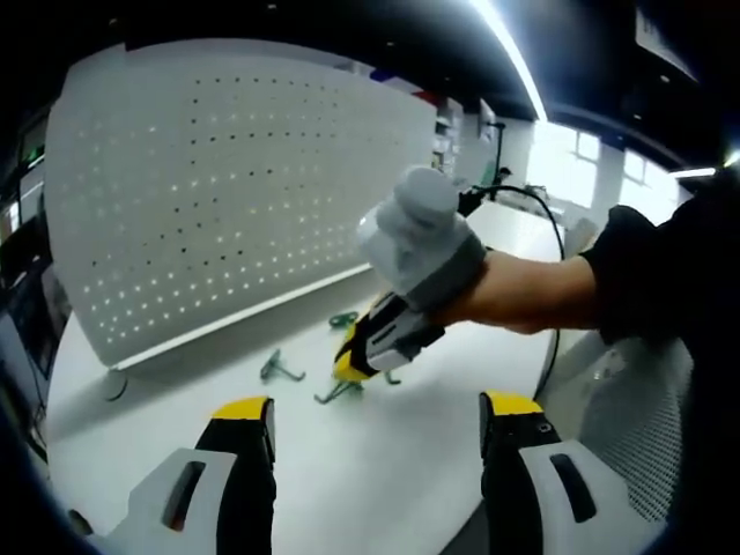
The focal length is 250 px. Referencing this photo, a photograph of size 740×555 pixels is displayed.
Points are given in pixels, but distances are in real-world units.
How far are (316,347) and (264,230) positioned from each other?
174mm

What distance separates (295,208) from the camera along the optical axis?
1.098 feet

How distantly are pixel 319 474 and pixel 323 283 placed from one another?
12.62 inches

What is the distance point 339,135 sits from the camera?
13.05 inches

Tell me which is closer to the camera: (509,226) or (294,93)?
(294,93)

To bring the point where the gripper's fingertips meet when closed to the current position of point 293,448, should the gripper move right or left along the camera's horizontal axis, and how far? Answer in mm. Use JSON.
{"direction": "left", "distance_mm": 71}

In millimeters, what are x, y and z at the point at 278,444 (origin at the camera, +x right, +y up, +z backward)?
(-88, -149, -178)

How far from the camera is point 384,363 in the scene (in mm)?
185

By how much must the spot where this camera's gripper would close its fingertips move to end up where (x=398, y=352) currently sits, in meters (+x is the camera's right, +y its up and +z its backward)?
(0.020, 0.000, -0.048)

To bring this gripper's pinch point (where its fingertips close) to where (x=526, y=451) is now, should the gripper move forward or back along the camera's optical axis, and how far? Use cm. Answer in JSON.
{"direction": "back", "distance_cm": 7.1}

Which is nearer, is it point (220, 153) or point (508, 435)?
point (508, 435)

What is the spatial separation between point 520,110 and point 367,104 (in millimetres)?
5523

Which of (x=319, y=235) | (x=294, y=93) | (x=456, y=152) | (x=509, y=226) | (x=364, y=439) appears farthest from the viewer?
(x=456, y=152)

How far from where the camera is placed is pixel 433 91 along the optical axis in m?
3.560

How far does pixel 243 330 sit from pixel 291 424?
16.9cm

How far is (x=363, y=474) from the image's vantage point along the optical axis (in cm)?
16.3

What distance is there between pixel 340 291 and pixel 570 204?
5.094m

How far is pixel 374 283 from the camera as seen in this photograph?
1.478 ft

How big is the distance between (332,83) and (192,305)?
376 millimetres

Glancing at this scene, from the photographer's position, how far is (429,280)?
14.5 centimetres

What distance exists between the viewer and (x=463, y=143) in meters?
4.376

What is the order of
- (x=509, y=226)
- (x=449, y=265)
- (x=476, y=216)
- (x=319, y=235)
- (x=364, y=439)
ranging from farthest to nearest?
(x=476, y=216)
(x=509, y=226)
(x=319, y=235)
(x=364, y=439)
(x=449, y=265)

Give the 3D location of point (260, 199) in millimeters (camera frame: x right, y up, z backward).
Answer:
(-150, 111, -289)

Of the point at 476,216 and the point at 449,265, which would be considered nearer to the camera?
the point at 449,265

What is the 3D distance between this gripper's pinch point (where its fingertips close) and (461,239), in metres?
0.094

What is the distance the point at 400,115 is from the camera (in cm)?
39.9

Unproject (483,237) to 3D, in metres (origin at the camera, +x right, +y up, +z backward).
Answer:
(0.380, 0.157, -0.784)
